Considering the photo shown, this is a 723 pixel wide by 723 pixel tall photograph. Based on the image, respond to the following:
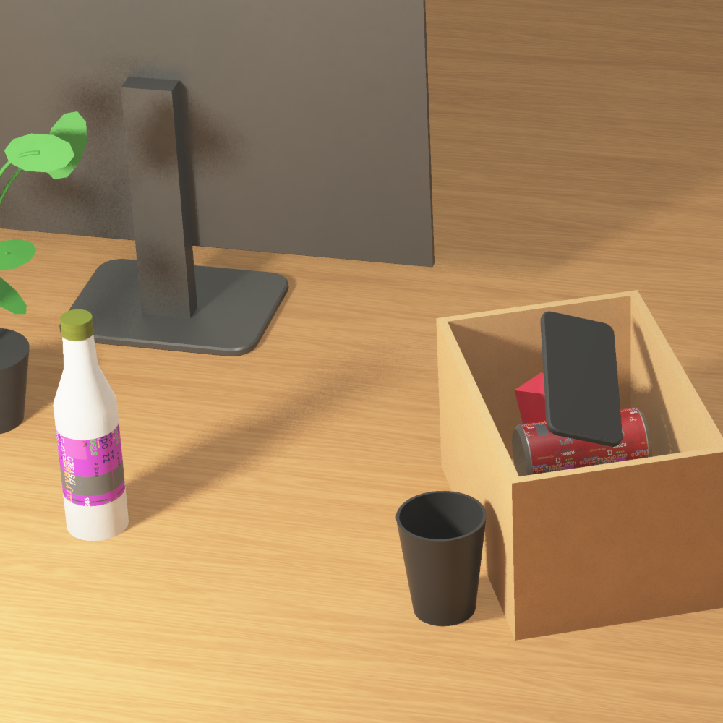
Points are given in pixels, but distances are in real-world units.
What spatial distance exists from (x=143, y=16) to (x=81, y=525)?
55.1 cm

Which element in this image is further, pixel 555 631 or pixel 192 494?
pixel 192 494

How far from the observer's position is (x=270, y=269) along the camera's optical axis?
3392mm

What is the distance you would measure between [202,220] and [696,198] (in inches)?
23.68

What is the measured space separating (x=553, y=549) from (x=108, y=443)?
1.480ft

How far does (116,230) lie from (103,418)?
0.446 meters

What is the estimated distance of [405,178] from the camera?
3.160 metres

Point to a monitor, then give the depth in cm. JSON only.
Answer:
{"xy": [220, 149], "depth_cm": 319.9}

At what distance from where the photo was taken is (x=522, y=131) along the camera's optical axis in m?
3.655

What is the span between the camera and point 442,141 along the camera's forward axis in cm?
364.2

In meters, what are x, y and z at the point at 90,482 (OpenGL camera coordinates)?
(-0.258, -0.115, -2.912)

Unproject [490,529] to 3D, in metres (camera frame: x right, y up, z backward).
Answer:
(0.119, -0.155, -2.821)

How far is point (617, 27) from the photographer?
3.896 metres

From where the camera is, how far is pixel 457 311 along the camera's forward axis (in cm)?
329.5

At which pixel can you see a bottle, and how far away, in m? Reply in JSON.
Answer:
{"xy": [88, 437], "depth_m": 2.886}

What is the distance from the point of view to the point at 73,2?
315.5 centimetres

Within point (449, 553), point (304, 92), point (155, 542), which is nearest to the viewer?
point (449, 553)

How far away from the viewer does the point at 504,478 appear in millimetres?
2721

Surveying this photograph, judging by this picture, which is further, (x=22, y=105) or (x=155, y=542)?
(x=22, y=105)
